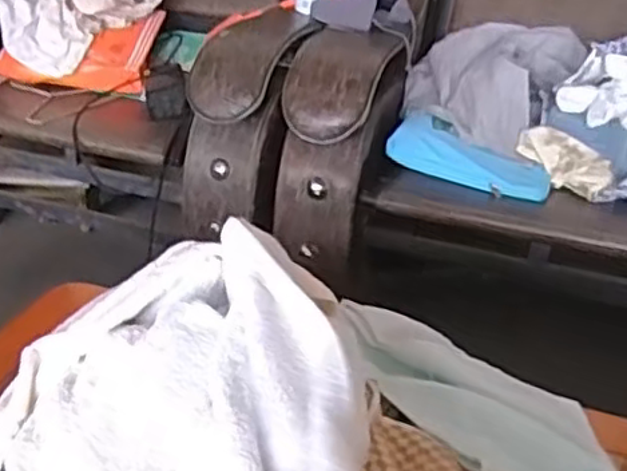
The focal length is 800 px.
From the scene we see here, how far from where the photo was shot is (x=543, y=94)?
1459 millimetres

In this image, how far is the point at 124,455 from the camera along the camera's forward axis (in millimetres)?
501

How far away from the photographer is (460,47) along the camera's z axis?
5.007 feet

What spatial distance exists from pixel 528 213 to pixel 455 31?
53.3 cm

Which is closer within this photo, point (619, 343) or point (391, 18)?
point (391, 18)

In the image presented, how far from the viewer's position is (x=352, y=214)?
1.281 metres

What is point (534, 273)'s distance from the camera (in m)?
1.363

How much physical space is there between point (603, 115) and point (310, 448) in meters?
1.058

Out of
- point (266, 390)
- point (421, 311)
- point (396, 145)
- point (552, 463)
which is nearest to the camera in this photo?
point (266, 390)

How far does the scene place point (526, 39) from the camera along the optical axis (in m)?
1.549

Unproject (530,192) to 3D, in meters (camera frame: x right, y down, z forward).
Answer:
(0.340, -0.069, 1.299)

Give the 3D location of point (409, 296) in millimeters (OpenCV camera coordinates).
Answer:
(172, 109, 1461)

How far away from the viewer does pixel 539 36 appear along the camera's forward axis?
1544mm

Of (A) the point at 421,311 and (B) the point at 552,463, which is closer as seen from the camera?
(B) the point at 552,463

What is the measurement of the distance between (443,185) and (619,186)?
0.879ft

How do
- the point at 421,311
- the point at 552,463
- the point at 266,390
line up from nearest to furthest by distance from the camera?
the point at 266,390 < the point at 552,463 < the point at 421,311

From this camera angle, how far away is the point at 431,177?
1319 mm

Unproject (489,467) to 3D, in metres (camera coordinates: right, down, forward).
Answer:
(0.134, 0.177, 0.626)

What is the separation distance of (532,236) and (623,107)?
297mm

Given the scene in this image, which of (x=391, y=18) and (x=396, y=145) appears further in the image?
(x=391, y=18)

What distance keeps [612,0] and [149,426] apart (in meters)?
1.384

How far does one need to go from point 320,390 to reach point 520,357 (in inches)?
46.02

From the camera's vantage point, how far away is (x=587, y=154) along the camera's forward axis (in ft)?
4.448
